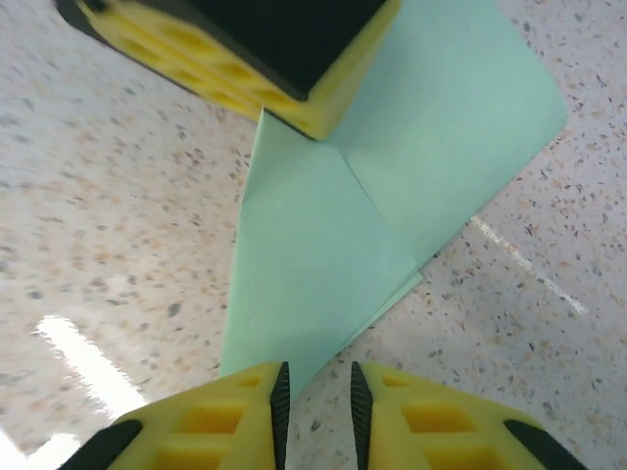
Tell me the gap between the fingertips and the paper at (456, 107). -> The paper at (456, 107) is 12.6 centimeters away.
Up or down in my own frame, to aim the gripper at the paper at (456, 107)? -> Go up.
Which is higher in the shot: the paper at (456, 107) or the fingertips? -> In the shot, the paper at (456, 107) appears higher than the fingertips.
